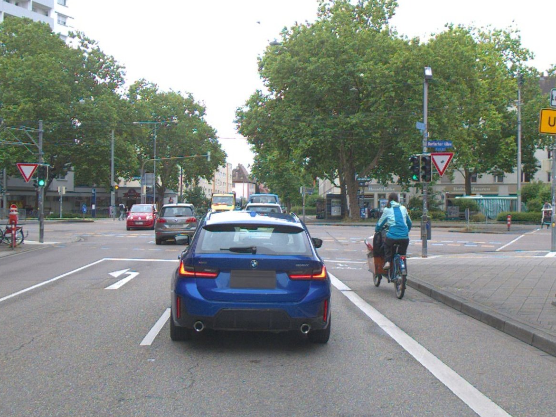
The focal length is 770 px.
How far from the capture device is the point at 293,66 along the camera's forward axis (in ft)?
215

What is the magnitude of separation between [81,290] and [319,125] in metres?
52.7

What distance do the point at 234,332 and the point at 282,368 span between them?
70cm

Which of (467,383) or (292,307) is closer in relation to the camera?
(467,383)

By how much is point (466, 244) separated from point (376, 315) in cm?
2051

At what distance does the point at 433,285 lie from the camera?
14611 mm

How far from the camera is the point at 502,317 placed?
34.3ft

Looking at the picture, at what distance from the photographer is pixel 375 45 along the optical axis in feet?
220

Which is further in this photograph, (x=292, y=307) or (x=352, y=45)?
(x=352, y=45)

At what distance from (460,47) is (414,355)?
6185 cm

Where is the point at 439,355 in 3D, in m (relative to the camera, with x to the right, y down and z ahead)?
(1.71, 1.49, 8.14)

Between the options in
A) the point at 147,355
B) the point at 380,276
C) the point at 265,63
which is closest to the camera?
the point at 147,355

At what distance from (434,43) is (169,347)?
62.2 m

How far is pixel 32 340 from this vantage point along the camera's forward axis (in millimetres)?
8844

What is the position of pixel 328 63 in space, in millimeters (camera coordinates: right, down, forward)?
(4243, -11669, 64744)

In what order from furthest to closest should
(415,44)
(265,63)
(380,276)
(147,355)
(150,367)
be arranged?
(265,63)
(415,44)
(380,276)
(147,355)
(150,367)

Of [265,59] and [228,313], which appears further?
[265,59]

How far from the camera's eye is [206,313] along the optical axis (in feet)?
25.8

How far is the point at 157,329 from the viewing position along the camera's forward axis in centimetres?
940

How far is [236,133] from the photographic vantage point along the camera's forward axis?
70518mm

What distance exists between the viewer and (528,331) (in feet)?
30.9

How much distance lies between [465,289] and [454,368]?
21.8 feet

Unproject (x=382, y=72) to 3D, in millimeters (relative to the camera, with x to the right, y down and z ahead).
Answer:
(8568, -10611, 62837)
